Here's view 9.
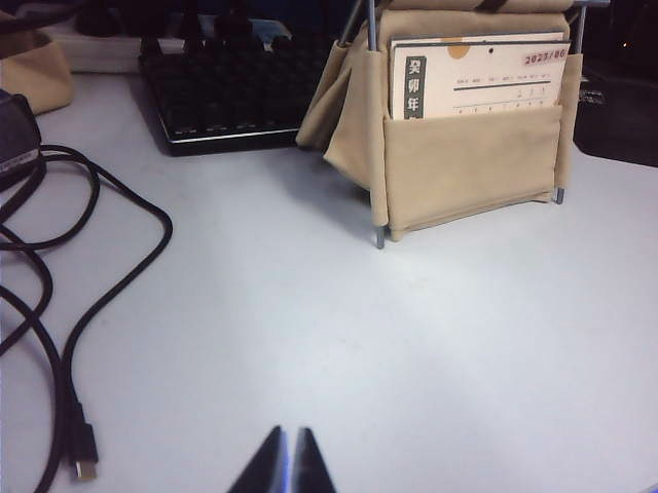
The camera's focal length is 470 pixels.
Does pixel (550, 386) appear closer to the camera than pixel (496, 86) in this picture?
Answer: Yes
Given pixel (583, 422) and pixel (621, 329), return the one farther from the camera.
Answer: Pixel (621, 329)
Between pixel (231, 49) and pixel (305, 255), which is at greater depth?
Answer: Pixel (231, 49)
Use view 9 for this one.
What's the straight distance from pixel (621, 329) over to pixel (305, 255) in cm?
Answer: 20.8 centimeters
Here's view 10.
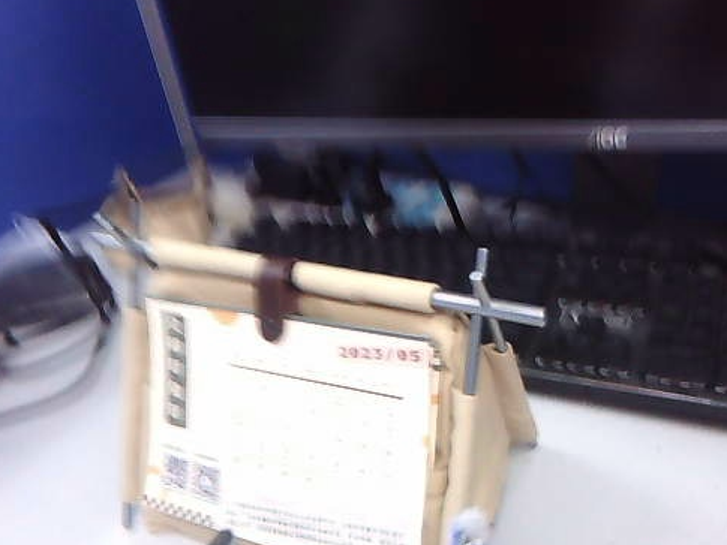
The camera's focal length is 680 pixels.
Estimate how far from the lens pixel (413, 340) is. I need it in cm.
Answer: 28.6 centimeters
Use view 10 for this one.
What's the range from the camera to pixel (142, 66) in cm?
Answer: 77.4 centimeters
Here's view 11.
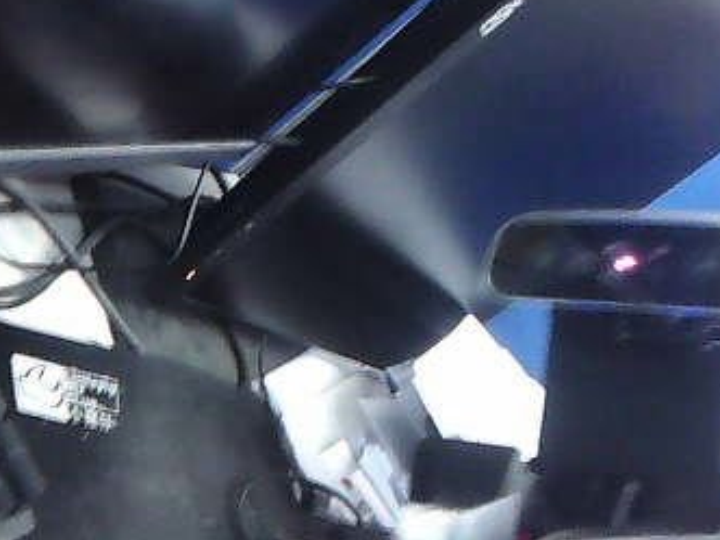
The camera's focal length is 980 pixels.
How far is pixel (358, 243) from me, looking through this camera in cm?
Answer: 65.7 centimeters
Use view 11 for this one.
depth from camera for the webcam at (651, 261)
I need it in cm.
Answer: 25.0 centimeters
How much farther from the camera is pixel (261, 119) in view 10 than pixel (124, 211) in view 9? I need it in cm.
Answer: 20.2 centimeters
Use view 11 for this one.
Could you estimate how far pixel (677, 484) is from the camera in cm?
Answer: 23.2 centimeters
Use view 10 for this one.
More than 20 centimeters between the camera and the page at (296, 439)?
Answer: Yes
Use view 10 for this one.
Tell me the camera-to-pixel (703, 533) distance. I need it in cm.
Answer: 32.6 centimeters
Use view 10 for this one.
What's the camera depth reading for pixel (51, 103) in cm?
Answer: 69.2 centimeters
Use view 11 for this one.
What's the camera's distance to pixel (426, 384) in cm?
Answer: 63.2 centimeters
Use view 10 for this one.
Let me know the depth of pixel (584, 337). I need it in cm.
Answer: 41.0 centimeters
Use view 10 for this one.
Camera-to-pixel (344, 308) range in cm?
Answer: 30.8 centimeters
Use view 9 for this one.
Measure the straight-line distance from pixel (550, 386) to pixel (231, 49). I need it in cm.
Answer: 38.8 centimeters
